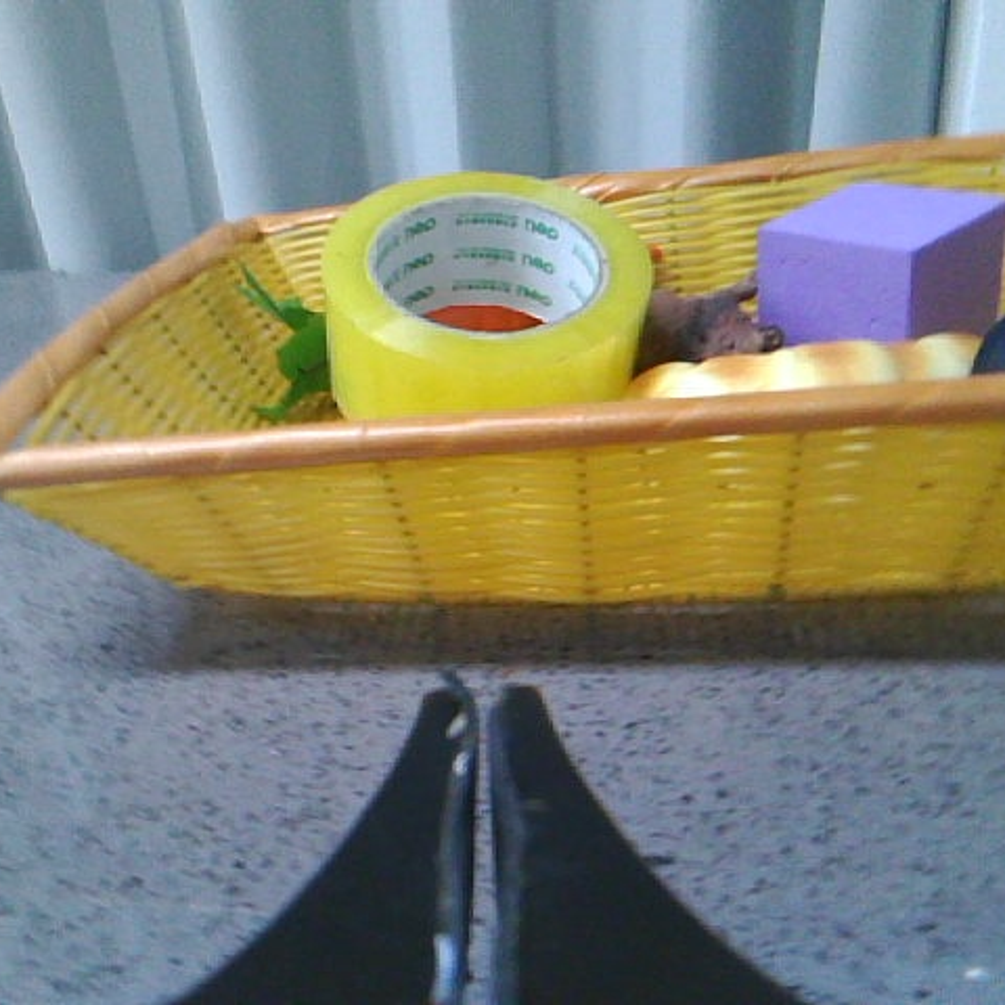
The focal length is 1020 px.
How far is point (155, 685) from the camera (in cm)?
27.2
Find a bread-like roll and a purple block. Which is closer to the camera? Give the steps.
Bread-like roll: at (805, 371), depth ≈ 30.1 cm
Purple block: at (882, 256), depth ≈ 35.2 cm
Depths: 30.1 < 35.2
Answer: bread-like roll
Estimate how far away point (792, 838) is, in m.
0.209
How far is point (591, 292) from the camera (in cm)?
37.0
